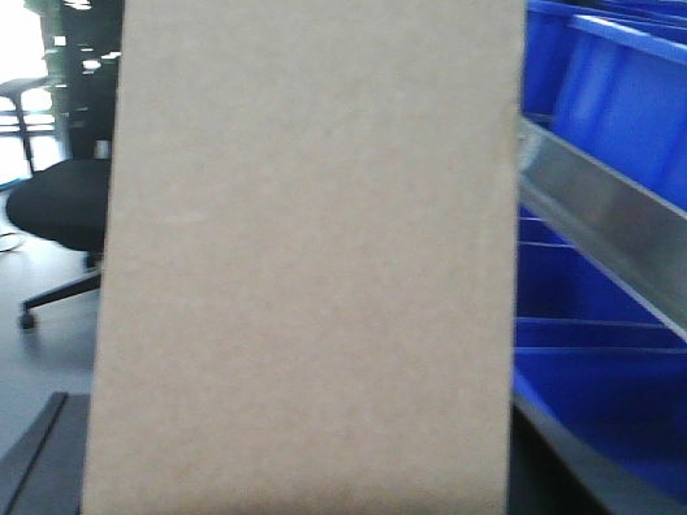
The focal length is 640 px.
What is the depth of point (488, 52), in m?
0.079
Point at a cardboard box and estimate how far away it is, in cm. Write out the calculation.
Position in the image: (311, 265)
Opposite edges: (104, 270), (513, 286)
Span in the image = √((513 − 104)² + (286 − 270)²) = 409 px
Physical span ≈ 4.8 cm
Depth = focal length × physical span / span in the image = 640 × 4.8 / 409 = 7.5 cm
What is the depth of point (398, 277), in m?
0.073
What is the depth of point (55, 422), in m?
0.093
